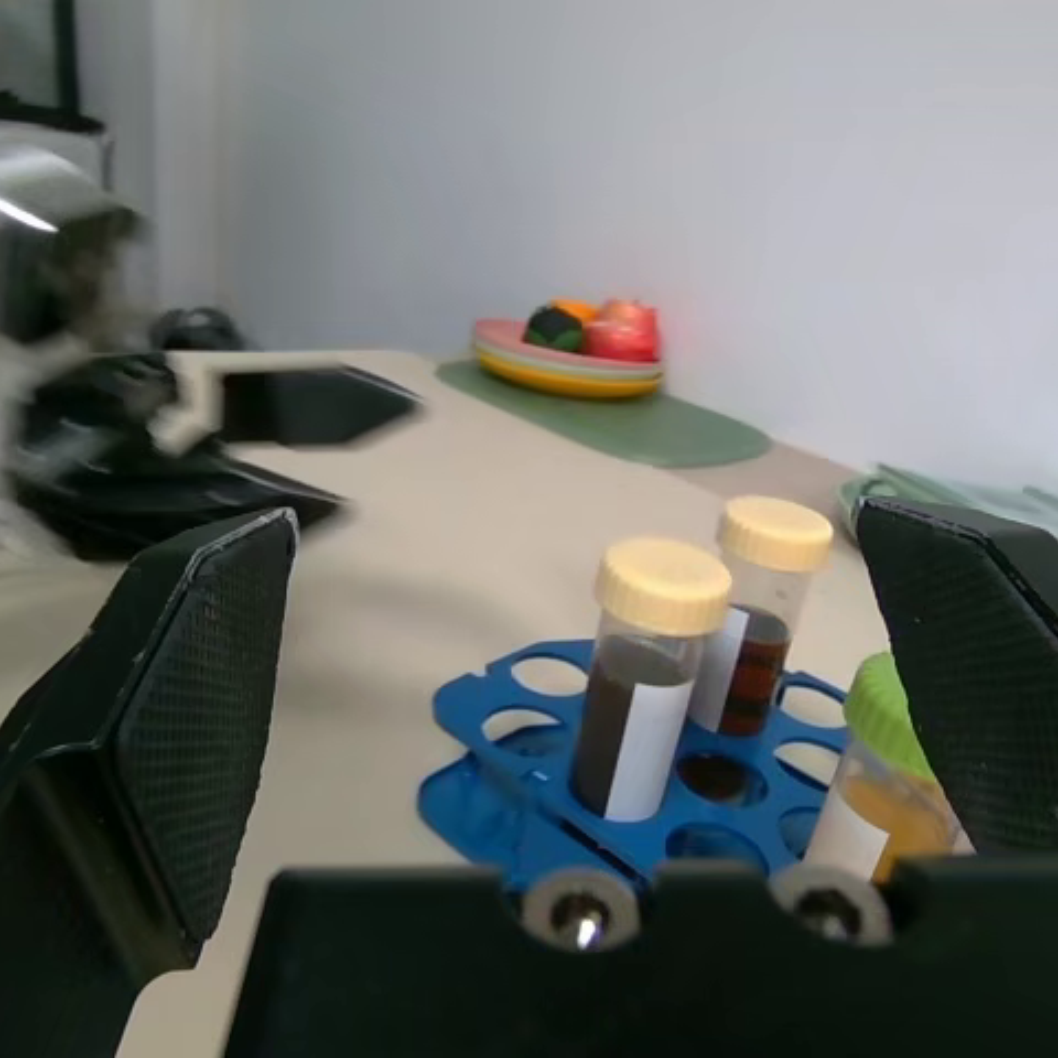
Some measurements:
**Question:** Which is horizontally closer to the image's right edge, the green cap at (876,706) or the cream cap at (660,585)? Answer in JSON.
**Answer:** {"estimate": "the green cap"}

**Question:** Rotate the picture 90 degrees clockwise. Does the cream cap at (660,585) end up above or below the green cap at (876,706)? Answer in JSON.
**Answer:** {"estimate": "above"}

